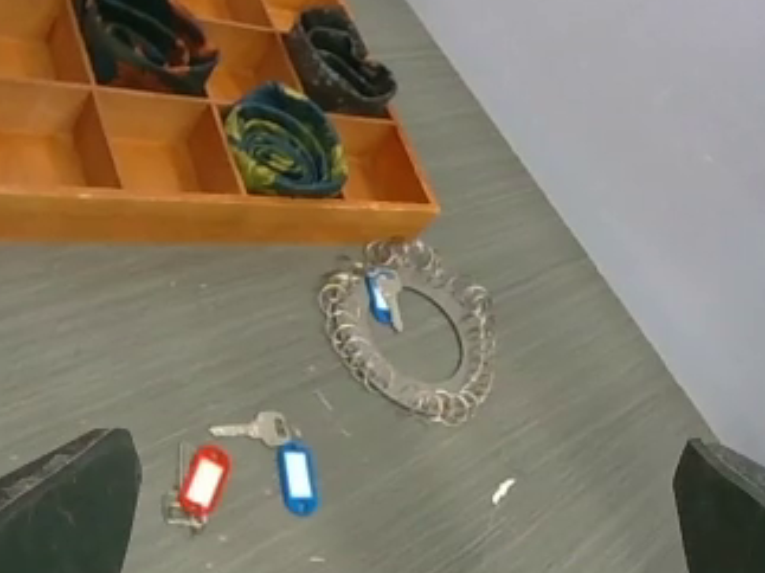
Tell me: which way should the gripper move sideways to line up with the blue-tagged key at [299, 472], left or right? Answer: left
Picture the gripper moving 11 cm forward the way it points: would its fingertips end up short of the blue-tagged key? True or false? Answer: true
